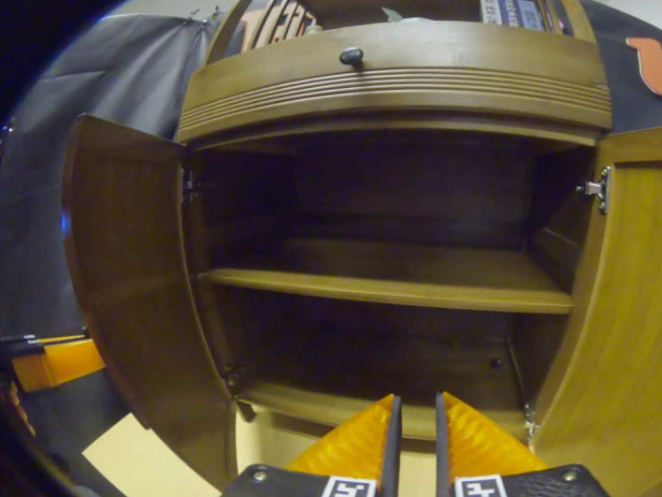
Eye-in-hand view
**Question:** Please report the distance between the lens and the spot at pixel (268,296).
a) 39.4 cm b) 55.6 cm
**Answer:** b) 55.6 cm

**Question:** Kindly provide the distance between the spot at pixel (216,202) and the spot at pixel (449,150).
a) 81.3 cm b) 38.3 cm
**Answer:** b) 38.3 cm

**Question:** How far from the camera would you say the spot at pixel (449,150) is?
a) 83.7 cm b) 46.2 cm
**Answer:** b) 46.2 cm

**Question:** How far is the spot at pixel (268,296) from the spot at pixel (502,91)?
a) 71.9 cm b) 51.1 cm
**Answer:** b) 51.1 cm

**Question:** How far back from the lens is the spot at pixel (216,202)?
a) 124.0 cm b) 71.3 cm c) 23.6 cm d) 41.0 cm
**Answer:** d) 41.0 cm

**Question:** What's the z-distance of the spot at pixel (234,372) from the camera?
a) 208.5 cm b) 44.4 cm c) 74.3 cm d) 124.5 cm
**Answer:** b) 44.4 cm

